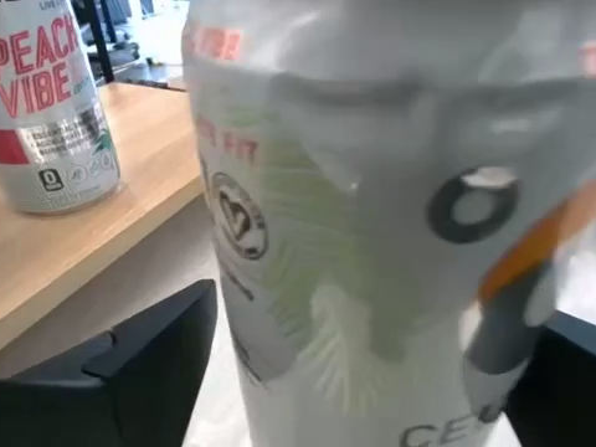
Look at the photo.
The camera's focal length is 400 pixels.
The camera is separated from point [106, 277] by 8 inches.
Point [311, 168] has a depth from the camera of 2 inches.
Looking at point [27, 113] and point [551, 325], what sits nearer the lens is point [551, 325].
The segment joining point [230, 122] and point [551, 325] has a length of 3 inches.
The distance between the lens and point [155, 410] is 3 inches.
